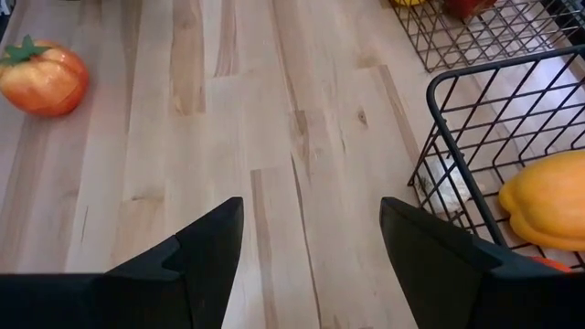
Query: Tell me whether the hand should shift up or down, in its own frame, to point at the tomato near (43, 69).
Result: Up.
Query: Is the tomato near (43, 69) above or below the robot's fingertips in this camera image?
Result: Above.
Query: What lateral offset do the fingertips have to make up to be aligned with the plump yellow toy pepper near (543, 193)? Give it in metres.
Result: Right by 0.179 m.
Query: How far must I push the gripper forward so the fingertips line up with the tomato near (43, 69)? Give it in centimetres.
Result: 21.9 cm.
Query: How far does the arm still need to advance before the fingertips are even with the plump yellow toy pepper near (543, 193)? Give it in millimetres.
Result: 105 mm.
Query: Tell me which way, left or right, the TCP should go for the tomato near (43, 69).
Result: Left.
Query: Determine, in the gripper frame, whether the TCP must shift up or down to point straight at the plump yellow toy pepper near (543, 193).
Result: Down.
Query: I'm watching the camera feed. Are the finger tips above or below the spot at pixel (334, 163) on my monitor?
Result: Below.
